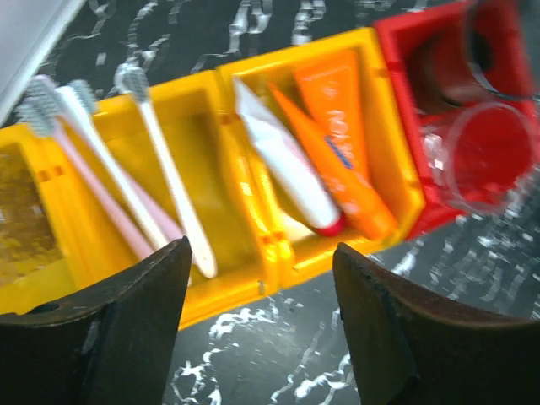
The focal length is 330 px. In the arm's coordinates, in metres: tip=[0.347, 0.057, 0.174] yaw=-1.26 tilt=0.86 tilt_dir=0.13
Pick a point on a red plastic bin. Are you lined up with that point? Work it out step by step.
Red plastic bin: at (402, 33)
Going straight down, the gripper lands at: (227, 220)
Gap right in the image ≈ 0.123 m
Gap up in the image ≈ 0.145 m
Image right, in the arm's axes = (cos(yaw), sin(yaw)) = (cos(-1.26), sin(-1.26)) = (0.306, -0.952)
Image up, in the arm's axes = (-sin(yaw), cos(yaw)) = (0.952, 0.306)
Move = gap right × image right + gap up × image up = 0.123 × (0.306, -0.952) + 0.145 × (0.952, 0.306) = (0.176, -0.073) m
Target = tip + move = (0.347, 0.057) + (0.176, -0.073) = (0.523, -0.016) m
Distance to move = √(0.176² + (-0.073)²) = 0.191 m
Lined up (within 0.02 m)? 0.191 ≥ 0.02, so no
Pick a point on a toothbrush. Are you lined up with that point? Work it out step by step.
Toothbrush: at (130, 78)
Going straight down, the gripper lands at: (227, 220)
Gap right in the image ≈ -0.067 m
Gap up in the image ≈ 0.094 m
Image right, in the arm's axes = (cos(yaw), sin(yaw)) = (cos(-1.26), sin(-1.26)) = (0.306, -0.952)
Image up, in the arm's axes = (-sin(yaw), cos(yaw)) = (0.952, 0.306)
Move = gap right × image right + gap up × image up = -0.067 × (0.306, -0.952) + 0.094 × (0.952, 0.306) = (0.069, 0.093) m
Target = tip + move = (0.347, 0.057) + (0.069, 0.093) = (0.416, 0.150) m
Distance to move = √(0.069² + 0.093²) = 0.116 m
Lined up (within 0.02 m)? 0.116 ≥ 0.02, so no
